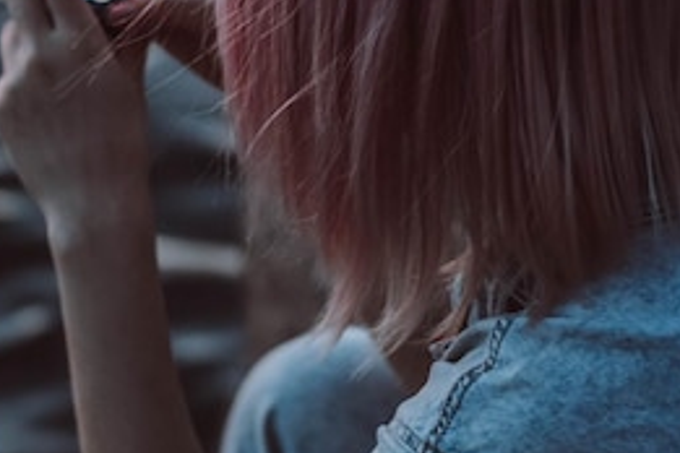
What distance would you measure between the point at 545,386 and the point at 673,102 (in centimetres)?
19

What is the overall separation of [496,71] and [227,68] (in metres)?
0.21

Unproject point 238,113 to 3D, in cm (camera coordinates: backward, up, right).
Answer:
(-155, 7, -7)

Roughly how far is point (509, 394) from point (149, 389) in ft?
1.30

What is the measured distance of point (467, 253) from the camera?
1470 mm

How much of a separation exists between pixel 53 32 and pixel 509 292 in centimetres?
48

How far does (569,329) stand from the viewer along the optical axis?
4.54 feet

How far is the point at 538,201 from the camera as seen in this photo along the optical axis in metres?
1.41

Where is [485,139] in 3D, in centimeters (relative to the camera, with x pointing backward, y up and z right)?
(-142, 5, 9)

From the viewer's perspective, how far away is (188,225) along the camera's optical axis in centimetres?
420

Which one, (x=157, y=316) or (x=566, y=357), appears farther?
(x=157, y=316)

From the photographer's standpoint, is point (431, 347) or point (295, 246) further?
point (295, 246)

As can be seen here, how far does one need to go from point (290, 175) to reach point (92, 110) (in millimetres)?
280

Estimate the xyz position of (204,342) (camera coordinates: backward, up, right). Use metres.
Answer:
(-3.88, -0.19, -0.22)

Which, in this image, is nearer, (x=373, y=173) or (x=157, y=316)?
(x=373, y=173)

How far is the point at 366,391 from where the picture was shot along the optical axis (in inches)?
81.8

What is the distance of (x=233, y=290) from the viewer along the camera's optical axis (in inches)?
158

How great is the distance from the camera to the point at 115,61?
1.75m

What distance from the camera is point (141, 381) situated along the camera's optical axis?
170 centimetres

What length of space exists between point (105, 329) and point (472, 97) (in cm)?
41

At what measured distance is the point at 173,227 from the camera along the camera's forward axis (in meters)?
4.19
